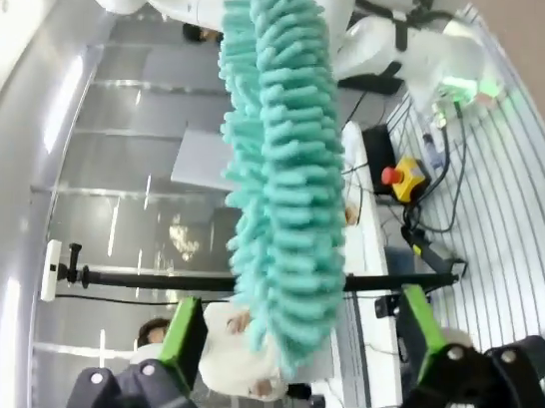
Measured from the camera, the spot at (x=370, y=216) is 82 cm away.
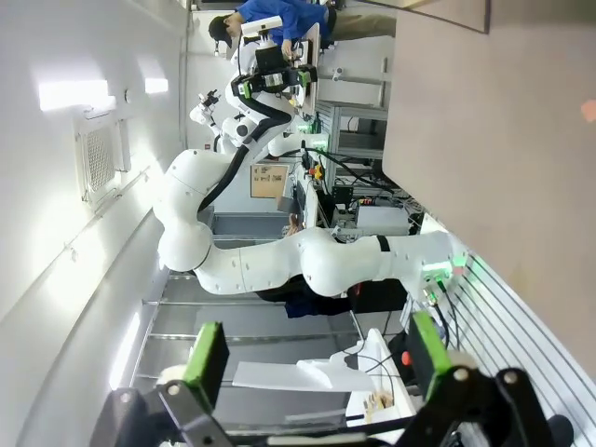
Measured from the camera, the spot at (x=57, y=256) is 186 cm away.
